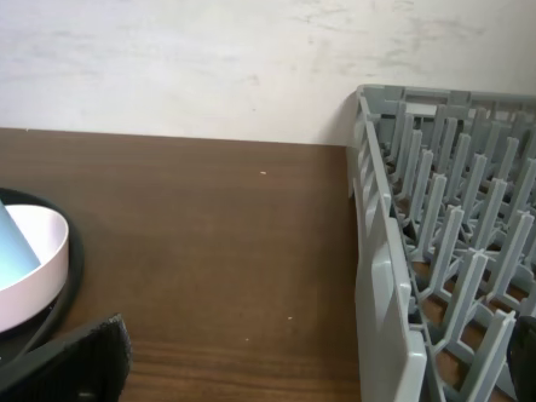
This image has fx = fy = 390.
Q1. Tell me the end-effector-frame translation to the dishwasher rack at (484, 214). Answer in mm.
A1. Go 160 mm to the right, 105 mm down and 257 mm forward.

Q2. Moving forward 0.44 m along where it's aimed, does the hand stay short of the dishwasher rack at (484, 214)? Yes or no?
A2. no

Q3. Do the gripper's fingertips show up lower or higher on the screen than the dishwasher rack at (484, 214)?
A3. The gripper's fingertips are lower in the image.

